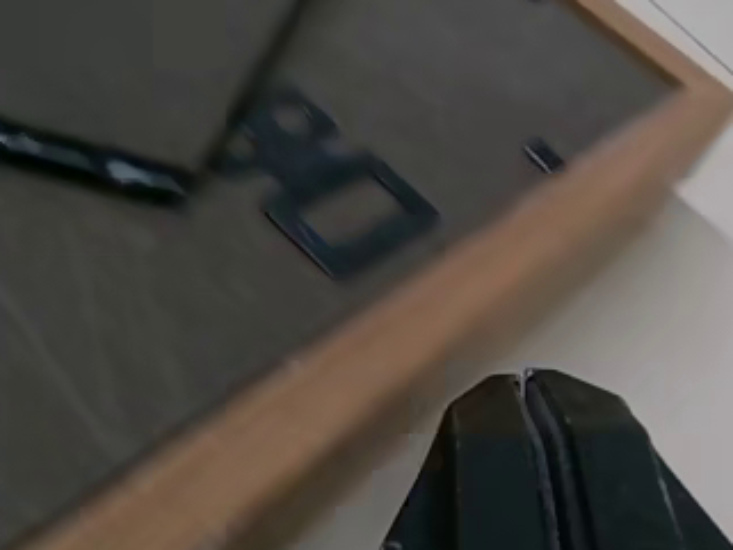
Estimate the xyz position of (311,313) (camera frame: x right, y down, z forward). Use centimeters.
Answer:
(-0.6, 0.5, 10.9)

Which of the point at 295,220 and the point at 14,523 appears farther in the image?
the point at 295,220

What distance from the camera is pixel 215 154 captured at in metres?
0.122

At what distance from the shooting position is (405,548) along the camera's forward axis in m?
0.072

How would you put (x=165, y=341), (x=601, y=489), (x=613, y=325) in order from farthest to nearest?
(x=613, y=325)
(x=165, y=341)
(x=601, y=489)

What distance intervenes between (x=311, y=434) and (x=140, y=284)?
28 mm

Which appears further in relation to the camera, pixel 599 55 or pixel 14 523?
pixel 599 55

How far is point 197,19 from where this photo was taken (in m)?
0.138

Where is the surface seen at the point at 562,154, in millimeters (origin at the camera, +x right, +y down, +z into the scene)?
(31, -19, 141)

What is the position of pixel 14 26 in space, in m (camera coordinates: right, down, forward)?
(-0.048, -0.034, 0.128)

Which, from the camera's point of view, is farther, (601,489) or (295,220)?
(295,220)

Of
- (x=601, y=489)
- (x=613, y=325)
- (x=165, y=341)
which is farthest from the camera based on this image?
(x=613, y=325)

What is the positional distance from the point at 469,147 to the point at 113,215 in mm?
54

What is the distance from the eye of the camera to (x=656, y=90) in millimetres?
160

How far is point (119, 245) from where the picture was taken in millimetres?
109

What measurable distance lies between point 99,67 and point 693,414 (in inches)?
4.07

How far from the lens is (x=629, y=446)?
7.3 cm

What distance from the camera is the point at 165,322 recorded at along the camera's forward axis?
10.3 cm

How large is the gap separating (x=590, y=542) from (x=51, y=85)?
9.4 cm

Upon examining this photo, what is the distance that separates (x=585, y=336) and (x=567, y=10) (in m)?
0.067

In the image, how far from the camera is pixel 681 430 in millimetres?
137

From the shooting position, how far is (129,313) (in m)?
0.103

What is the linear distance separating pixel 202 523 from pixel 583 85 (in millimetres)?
105
